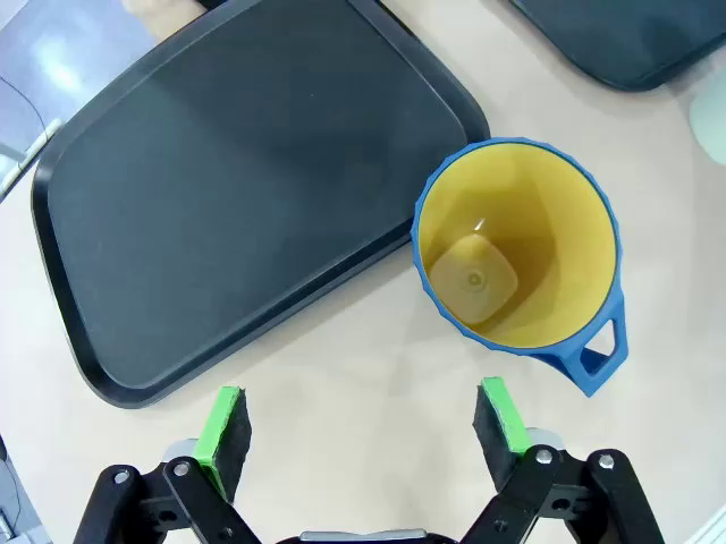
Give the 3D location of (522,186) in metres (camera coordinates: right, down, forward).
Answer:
(0.070, -0.041, 0.168)

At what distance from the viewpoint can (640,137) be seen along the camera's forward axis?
0.248 metres

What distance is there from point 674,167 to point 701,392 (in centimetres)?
17.2

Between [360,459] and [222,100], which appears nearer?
[360,459]

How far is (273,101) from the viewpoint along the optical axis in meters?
0.277

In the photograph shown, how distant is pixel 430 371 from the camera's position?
24.7 centimetres

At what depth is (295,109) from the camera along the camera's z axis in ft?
0.900

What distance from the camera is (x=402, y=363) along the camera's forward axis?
0.818 ft

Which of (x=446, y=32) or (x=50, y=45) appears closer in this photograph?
(x=446, y=32)

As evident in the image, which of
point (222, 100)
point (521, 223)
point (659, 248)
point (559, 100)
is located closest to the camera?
point (521, 223)

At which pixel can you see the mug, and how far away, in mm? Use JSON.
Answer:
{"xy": [516, 244], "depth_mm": 223}

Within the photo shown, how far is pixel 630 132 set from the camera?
0.250 meters

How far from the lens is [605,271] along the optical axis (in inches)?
5.36

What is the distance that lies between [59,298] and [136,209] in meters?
0.100

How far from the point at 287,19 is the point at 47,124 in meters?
1.821

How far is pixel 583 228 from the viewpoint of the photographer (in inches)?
5.95

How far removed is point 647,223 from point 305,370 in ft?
0.845

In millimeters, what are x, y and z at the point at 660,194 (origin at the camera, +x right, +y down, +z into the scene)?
(220, -62, 242)
